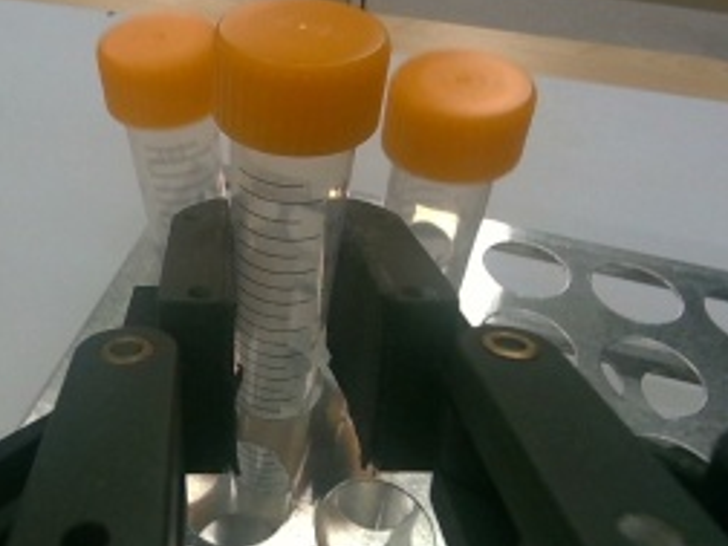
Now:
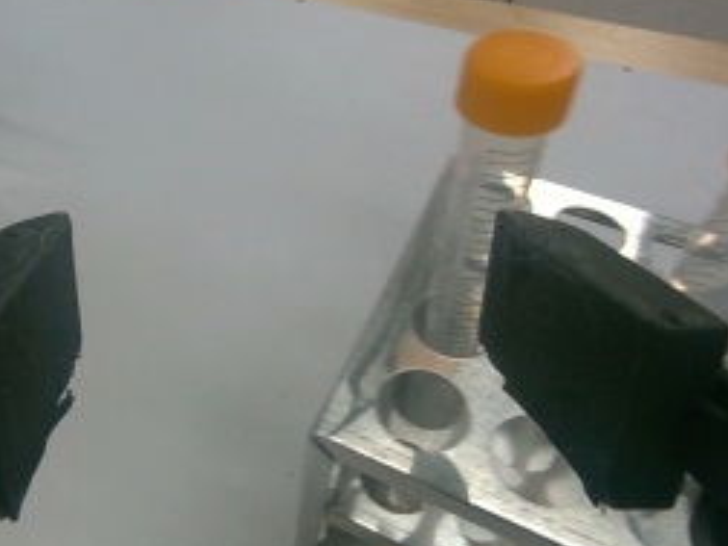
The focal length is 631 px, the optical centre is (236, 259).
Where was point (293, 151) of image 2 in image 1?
[92, 170]
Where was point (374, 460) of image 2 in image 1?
hidden
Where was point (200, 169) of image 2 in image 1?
out of view
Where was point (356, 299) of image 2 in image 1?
hidden
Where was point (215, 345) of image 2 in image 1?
out of view
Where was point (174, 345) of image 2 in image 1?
out of view
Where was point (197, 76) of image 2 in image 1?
out of view
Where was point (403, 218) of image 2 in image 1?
hidden
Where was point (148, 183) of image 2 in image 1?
out of view
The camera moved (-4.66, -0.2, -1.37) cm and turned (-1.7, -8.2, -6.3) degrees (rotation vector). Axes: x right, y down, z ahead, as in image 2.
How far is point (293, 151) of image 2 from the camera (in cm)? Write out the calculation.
In image 1: (92, 170)
Lens distortion: small
With the camera's turn undone = (92, 170) rotated by (1.7, 8.2, 6.3) degrees = (195, 143)
Parallax in x = 195 - 293 = -98 px
Pixels from centre = 195 - 236 = -41 px
Depth = (focal length × move right - pixels from centre × move ahead) / parallax = (631 × (-4.66) - (-41) × (-1.37)) / (-98) = (-2940.46 - 56.17) / (-98) = -2996.63 / (-98) = 30.6 cm
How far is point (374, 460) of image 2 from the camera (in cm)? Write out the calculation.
In image 1: hidden, so can't triangulate
Depth ≈ 11.9 cm
